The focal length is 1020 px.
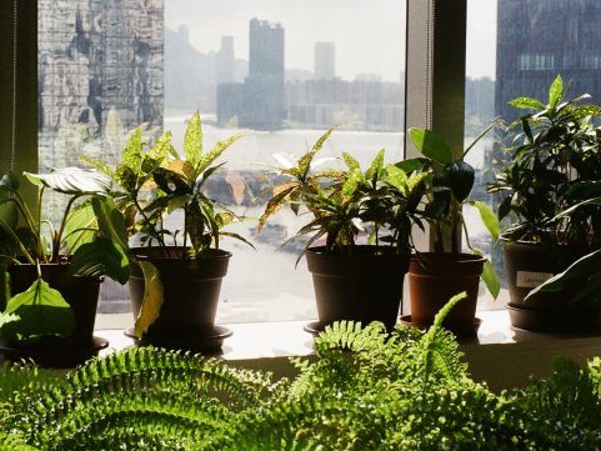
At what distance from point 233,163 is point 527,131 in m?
0.94

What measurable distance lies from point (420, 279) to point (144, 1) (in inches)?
48.1

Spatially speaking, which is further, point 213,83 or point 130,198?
point 213,83

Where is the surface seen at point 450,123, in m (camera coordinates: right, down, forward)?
(0.49, -0.34, 3.41)

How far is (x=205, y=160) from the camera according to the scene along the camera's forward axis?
290 centimetres

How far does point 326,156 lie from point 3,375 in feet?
9.83

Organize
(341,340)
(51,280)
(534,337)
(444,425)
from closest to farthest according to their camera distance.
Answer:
(444,425)
(341,340)
(51,280)
(534,337)

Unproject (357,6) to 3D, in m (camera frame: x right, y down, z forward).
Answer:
(0.19, -0.73, 3.45)

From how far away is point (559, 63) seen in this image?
380 centimetres

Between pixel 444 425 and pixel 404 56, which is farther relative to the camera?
pixel 404 56

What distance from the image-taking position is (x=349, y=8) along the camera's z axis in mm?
3442

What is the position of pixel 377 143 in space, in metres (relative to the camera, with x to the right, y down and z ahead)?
(0.26, -0.28, 3.50)

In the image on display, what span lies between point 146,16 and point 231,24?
28cm

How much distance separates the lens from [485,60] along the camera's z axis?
3.64m

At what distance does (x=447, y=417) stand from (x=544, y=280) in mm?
2770

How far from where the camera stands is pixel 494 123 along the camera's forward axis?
3392 millimetres

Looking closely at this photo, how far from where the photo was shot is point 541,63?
12.3 ft

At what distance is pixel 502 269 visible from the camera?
3726 mm

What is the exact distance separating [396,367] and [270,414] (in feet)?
0.68

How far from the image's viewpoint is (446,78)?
3399 mm

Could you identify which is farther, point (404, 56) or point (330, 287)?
point (404, 56)

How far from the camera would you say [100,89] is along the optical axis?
3199mm

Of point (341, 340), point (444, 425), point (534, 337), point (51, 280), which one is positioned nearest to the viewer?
point (444, 425)
